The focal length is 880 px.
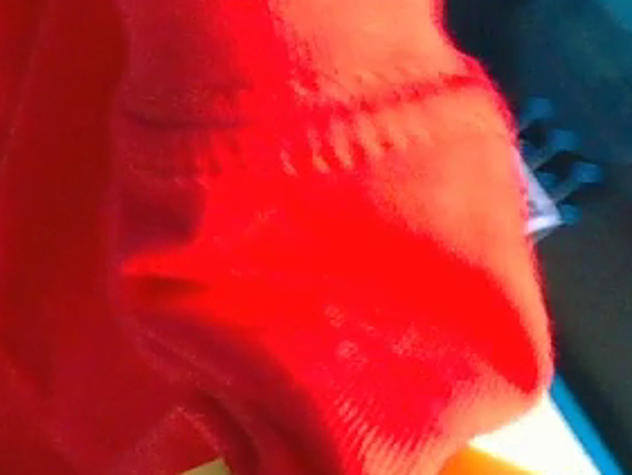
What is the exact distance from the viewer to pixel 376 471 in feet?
0.223

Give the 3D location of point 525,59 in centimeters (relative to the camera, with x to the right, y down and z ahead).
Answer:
(19.3, -16.4, 78.9)

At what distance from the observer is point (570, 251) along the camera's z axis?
2.576 feet

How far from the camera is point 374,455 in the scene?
2.70 inches

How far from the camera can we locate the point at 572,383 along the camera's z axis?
0.800m

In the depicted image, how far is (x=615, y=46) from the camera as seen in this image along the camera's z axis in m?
0.737

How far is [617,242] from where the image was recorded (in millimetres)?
758

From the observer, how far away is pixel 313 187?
7.6 cm

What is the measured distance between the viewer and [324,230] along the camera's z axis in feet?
0.252

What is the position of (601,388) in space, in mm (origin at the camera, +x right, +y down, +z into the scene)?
(254, 132, 784)

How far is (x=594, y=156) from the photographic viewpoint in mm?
761

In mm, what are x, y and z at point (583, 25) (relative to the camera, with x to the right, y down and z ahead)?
(237, -187, 751)
